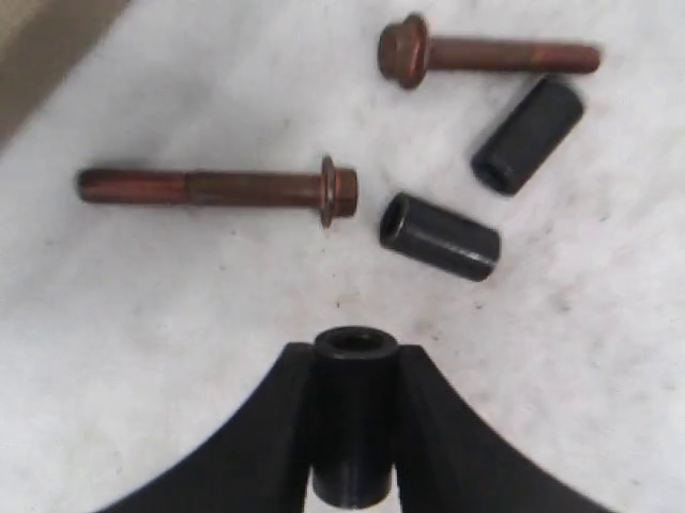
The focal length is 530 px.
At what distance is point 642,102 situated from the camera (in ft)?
0.546

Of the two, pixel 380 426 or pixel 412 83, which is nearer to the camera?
pixel 380 426

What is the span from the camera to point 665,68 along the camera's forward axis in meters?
0.167

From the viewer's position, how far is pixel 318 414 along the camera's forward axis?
0.103m

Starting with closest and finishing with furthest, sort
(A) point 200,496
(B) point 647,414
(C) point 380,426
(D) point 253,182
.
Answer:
(A) point 200,496
(C) point 380,426
(D) point 253,182
(B) point 647,414

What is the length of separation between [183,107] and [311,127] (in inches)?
1.37

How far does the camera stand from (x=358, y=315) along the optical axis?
0.157 metres

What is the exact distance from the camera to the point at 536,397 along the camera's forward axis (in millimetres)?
170

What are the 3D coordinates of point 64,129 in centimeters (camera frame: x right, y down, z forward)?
(-7.1, -2.7, 13.7)

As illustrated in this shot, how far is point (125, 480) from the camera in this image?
0.484 ft

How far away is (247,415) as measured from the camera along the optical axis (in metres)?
0.085

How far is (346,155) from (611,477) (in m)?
0.139

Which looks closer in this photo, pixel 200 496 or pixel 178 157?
pixel 200 496

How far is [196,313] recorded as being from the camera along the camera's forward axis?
148 mm

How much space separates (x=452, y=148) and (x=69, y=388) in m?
0.126

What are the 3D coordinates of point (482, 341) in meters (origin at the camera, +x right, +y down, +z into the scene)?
(0.043, 0.034, 0.165)

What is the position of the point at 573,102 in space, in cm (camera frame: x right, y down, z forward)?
(6.4, -3.6, 14.7)

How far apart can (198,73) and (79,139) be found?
0.035m

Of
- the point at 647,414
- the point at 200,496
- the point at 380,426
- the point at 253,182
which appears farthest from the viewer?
the point at 647,414

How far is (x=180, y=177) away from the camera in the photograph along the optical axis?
136 millimetres

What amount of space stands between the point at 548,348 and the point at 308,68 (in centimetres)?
11.4

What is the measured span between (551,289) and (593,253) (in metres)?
0.018

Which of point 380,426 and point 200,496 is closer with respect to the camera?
point 200,496
